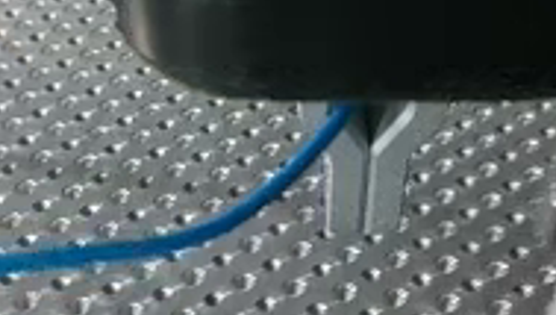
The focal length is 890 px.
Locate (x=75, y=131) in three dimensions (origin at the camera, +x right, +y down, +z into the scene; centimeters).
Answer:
(-9.4, -1.2, 41.7)

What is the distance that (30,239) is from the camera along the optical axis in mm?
368

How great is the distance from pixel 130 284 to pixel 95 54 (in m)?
0.158

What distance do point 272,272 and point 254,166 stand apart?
2.46 inches

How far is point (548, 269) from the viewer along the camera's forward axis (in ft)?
1.193

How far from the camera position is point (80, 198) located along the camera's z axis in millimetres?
384

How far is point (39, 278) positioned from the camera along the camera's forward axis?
352 millimetres

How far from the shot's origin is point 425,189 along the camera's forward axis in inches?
15.55

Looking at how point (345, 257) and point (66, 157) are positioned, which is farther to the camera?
point (66, 157)

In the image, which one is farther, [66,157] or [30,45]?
[30,45]

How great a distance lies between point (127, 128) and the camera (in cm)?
41.9

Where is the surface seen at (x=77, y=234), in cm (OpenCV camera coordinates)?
(-8.2, 3.1, 36.8)

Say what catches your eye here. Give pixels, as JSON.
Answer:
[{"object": "blue cable", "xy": [30, 263]}]

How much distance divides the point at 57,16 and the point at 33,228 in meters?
0.159

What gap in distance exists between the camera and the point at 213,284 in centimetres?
35.1

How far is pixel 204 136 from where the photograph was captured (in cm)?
41.7

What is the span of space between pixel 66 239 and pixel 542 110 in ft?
0.773
